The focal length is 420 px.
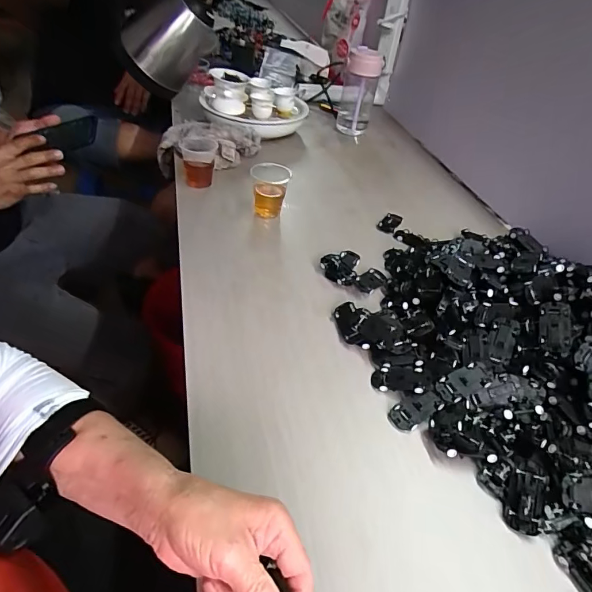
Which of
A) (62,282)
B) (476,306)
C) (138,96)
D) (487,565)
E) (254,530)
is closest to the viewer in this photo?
(254,530)

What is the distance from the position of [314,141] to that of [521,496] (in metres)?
0.812

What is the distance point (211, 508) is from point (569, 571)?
0.315 m

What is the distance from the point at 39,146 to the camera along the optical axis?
66.5 centimetres

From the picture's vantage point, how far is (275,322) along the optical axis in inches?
21.16

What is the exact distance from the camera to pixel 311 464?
40.8 centimetres

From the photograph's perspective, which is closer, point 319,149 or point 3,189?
point 3,189

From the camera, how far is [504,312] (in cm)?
49.6

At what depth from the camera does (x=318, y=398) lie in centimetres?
46.2

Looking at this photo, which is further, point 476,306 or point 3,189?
point 3,189

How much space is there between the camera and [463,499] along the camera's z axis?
39.3 centimetres

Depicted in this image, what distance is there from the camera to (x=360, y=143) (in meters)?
0.988

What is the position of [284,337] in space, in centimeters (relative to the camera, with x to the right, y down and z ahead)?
(-1.5, 5.2, 51.9)

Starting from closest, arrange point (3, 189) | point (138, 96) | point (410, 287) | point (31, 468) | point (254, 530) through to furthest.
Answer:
1. point (254, 530)
2. point (31, 468)
3. point (410, 287)
4. point (3, 189)
5. point (138, 96)

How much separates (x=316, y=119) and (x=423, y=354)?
789 mm

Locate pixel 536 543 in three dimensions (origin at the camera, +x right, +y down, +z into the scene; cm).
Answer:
(21.3, 21.9, 36.8)

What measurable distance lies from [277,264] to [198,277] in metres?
0.121

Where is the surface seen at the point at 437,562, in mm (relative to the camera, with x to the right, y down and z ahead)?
(120, 226, 352)

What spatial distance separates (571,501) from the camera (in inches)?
14.83

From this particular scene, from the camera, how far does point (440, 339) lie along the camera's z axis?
1.578 ft

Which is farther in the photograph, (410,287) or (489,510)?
(410,287)

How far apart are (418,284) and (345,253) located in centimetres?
12.8

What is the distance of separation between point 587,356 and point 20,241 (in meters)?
0.962
